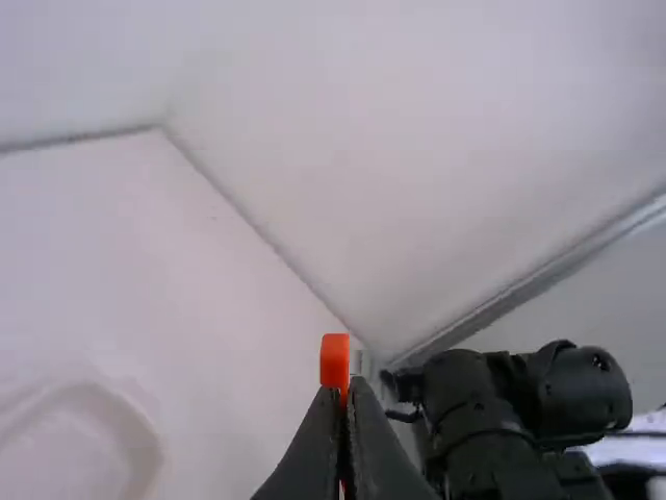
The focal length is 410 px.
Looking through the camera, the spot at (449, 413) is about 25.0 centimetres away.
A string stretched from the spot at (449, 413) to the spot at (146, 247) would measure 54.6 centimetres.
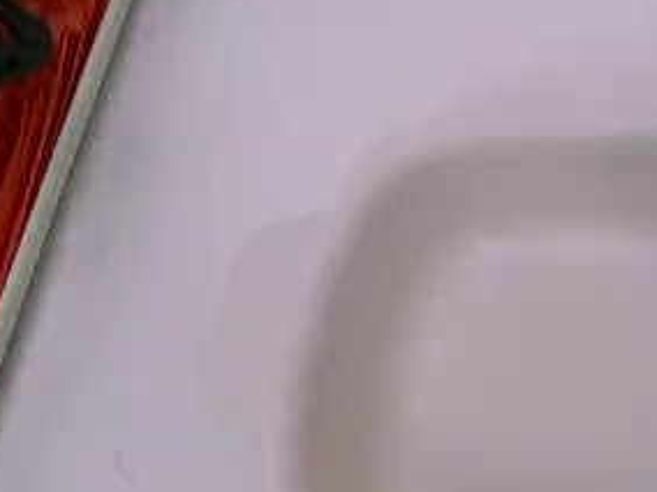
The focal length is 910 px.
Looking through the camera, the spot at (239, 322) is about 25.9 centimetres away.
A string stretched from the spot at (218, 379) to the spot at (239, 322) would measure 1.7 centimetres.
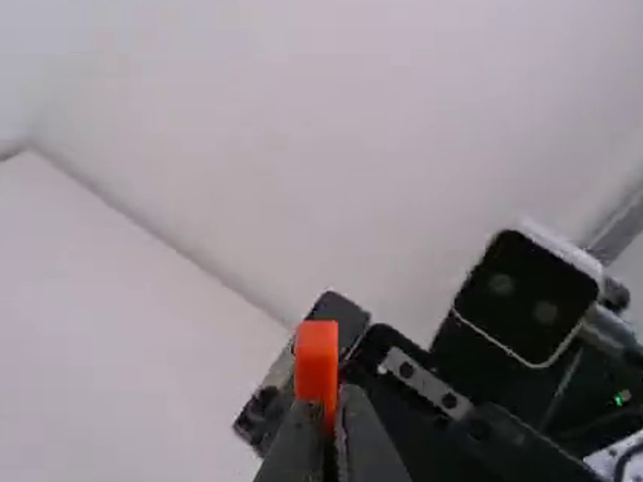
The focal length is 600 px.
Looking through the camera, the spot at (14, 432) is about 54.8 centimetres away.
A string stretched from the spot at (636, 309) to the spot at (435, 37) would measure 51.1 centimetres.
